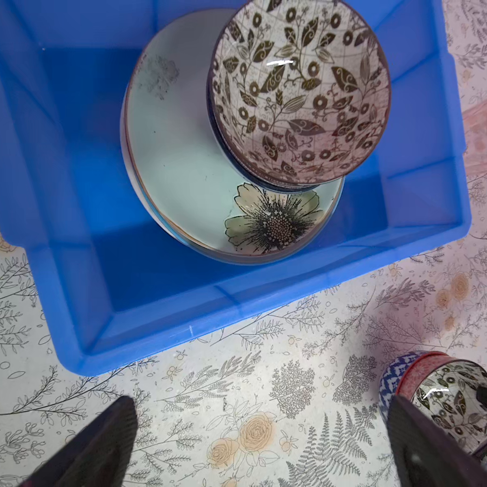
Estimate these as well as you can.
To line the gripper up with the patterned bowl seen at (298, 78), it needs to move three centimetres to the right.
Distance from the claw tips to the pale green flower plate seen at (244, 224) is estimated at eighteen centimetres.
